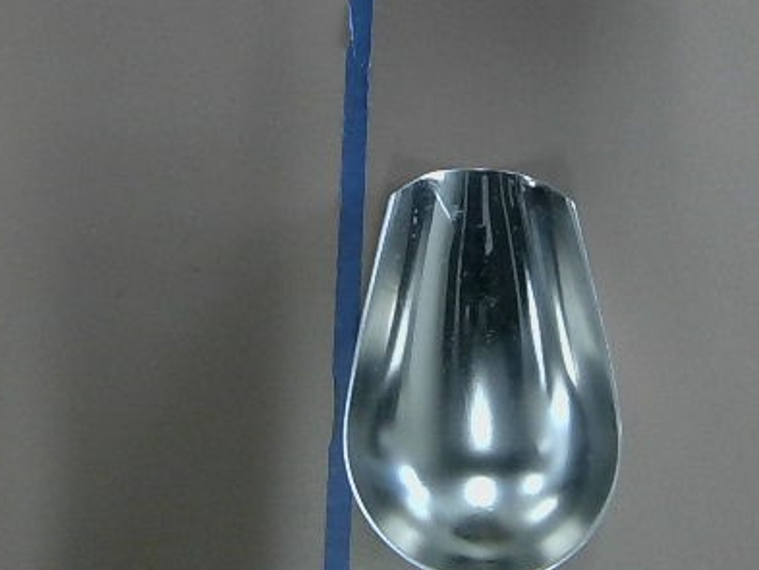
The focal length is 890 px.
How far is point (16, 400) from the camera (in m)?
0.362
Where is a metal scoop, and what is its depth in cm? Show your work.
Position in the image: (483, 381)
Edge pixels: (344, 409), (617, 409)
Size in the image = 617 - 344 = 273 px
True size ≈ 10.3 cm
Distance = focal length × true size / size in the image = 890 × 10.3 / 273 = 33.6 cm
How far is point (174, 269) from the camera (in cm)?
36.2
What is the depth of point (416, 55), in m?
0.362
